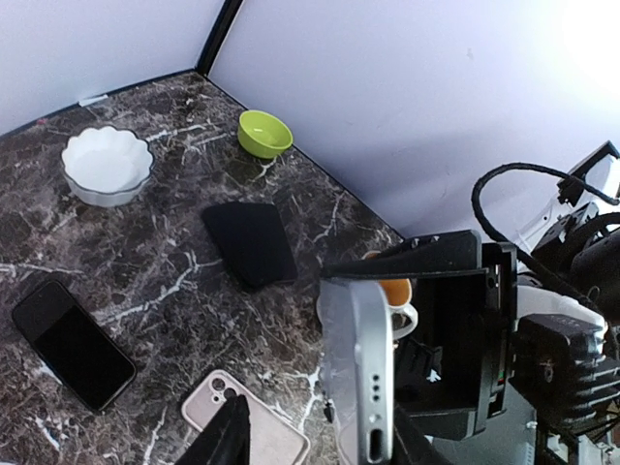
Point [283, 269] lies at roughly 49.6 cm from the camera.
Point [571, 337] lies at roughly 8.4 cm from the camera.
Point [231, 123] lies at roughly 66.4 cm from the camera.
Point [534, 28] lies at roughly 43.7 cm from the camera.
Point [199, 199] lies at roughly 50.3 cm from the camera.
